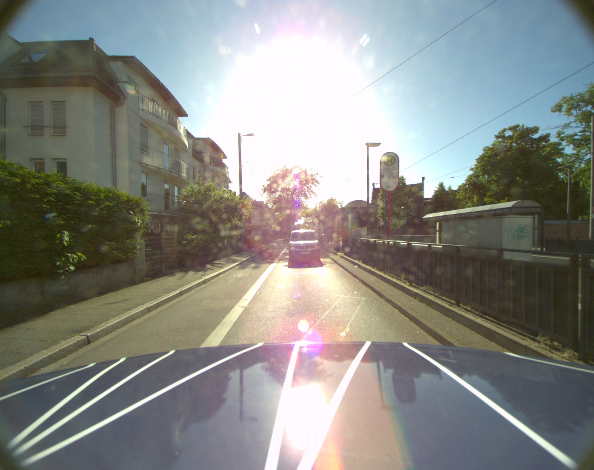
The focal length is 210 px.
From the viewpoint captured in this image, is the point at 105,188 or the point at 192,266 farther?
the point at 105,188

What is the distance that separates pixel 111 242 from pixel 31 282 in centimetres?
164

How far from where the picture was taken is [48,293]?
397cm

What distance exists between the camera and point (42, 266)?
382cm

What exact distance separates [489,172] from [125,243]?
50.3m

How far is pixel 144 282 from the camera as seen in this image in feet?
21.5

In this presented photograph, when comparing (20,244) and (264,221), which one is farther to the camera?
(264,221)

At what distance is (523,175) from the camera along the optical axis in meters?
36.7

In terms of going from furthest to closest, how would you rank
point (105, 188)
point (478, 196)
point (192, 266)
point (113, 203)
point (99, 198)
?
1. point (478, 196)
2. point (105, 188)
3. point (192, 266)
4. point (113, 203)
5. point (99, 198)

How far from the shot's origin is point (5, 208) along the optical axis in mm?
3291

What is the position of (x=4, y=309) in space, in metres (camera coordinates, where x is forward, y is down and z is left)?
(3.38, 1.16, 4.75)

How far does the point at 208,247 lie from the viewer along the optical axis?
1085 centimetres

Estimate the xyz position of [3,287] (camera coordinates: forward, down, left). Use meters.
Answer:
(3.34, 0.80, 4.72)

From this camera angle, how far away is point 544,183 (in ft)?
119

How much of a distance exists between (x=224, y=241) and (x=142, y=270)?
6684mm

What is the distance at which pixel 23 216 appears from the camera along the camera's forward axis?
352 centimetres

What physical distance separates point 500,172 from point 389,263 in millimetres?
45741

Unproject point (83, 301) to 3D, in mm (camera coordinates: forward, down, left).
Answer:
(4575, 1405, 4720)

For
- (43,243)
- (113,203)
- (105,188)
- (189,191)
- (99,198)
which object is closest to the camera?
(43,243)

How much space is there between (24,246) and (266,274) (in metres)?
6.45

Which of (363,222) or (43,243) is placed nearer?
(43,243)

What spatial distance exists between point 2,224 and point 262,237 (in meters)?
24.7

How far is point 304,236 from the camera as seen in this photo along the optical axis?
14142 mm
